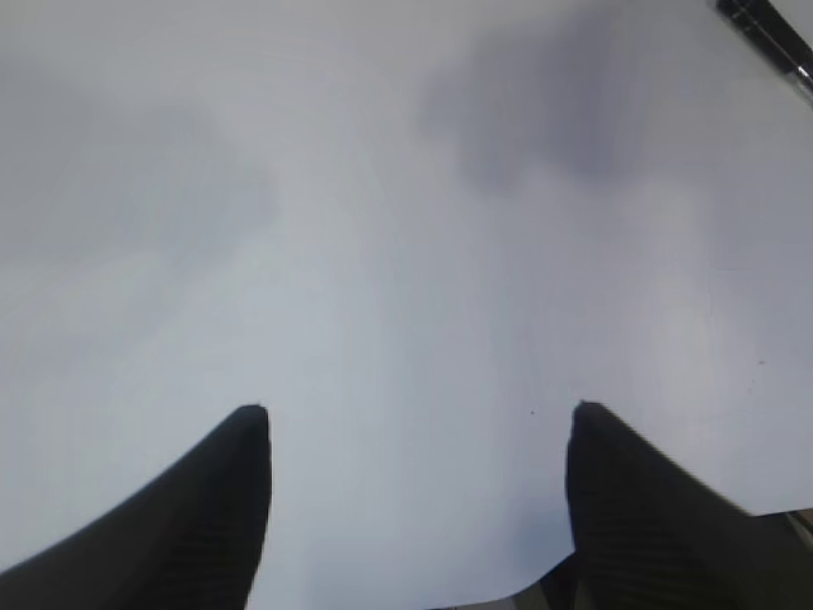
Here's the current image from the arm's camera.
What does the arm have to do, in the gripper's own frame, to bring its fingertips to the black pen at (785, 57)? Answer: Right: 156 millimeters; up: 67 millimeters; forward: 181 millimeters
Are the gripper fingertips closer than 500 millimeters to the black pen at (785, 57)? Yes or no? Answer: Yes
